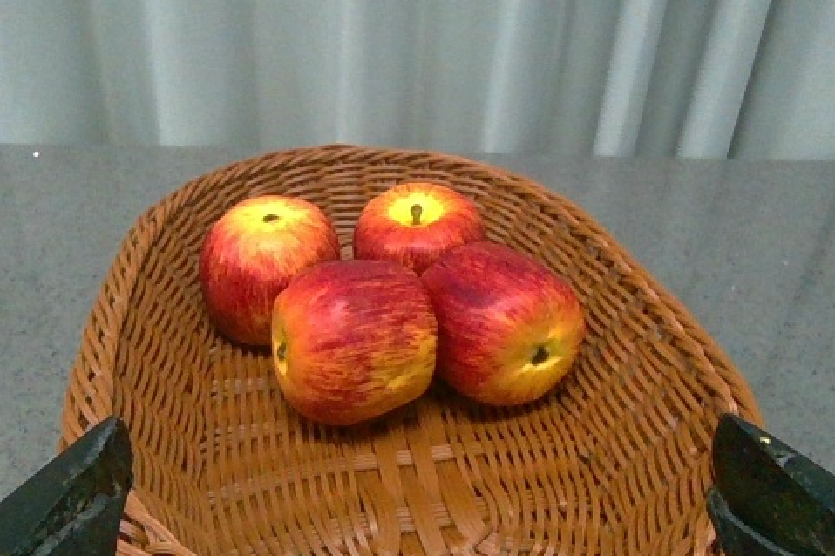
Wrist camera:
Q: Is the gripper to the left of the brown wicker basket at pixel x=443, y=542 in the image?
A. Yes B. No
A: A.
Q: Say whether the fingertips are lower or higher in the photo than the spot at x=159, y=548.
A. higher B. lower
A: A.
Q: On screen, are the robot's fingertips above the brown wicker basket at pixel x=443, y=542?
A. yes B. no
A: A.
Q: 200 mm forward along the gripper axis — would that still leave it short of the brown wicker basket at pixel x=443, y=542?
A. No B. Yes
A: A.
